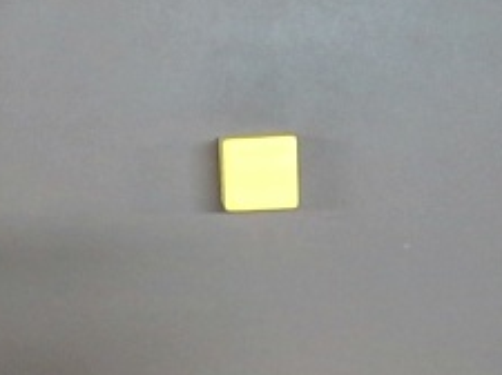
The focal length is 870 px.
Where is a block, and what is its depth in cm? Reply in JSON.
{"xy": [257, 170], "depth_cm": 58.4}
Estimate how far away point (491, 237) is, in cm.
63.1
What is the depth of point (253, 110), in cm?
62.2
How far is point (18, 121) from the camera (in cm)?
63.1
